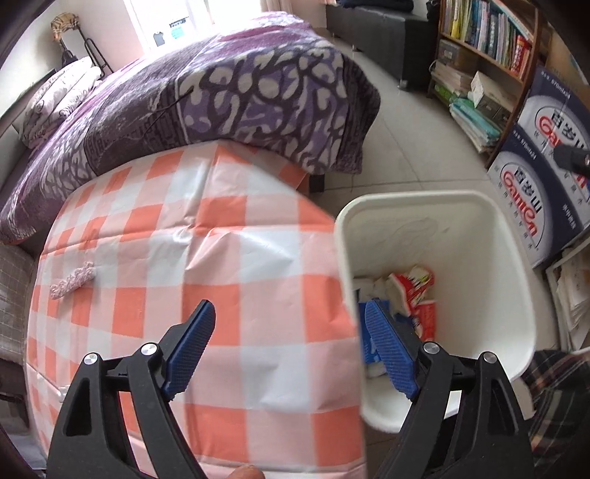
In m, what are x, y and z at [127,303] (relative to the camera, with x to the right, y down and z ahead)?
(-0.182, 0.066, 0.199)

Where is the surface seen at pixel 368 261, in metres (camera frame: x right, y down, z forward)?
(0.120, 0.027, 0.334)

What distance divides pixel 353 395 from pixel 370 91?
0.437m

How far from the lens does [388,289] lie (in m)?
0.358

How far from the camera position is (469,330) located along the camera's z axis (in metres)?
0.250

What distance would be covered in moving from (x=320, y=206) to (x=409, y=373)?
0.495 meters

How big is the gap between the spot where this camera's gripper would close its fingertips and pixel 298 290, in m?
0.048

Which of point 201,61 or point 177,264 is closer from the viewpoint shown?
point 177,264

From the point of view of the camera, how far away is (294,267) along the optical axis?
0.626ft

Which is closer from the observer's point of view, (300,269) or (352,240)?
(300,269)

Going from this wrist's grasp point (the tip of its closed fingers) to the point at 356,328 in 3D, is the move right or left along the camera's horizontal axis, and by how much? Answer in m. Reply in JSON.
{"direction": "right", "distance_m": 0.048}

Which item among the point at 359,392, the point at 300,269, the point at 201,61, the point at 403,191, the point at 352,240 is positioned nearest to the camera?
the point at 359,392

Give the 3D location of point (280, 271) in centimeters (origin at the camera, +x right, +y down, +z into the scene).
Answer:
(-0.9, 2.3, 19.2)

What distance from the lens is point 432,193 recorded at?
0.210m

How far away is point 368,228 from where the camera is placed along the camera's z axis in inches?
9.78

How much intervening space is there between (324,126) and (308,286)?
249 mm

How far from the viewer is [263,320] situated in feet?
0.579

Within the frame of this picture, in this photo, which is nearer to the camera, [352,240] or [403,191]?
[352,240]

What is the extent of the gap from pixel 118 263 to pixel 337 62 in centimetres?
43.7

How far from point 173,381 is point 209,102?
370 mm

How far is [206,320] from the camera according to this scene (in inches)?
3.95

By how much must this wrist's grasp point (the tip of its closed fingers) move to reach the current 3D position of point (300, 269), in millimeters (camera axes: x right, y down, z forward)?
(9, -14, 57)

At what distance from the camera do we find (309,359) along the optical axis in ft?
0.492

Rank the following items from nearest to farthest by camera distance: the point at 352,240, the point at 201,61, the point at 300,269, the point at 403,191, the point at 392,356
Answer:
the point at 392,356, the point at 300,269, the point at 352,240, the point at 201,61, the point at 403,191

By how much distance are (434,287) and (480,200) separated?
210 millimetres

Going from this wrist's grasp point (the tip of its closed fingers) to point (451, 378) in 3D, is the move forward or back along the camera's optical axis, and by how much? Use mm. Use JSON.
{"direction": "back", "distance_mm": 79}

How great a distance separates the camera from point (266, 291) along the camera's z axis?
0.187 m
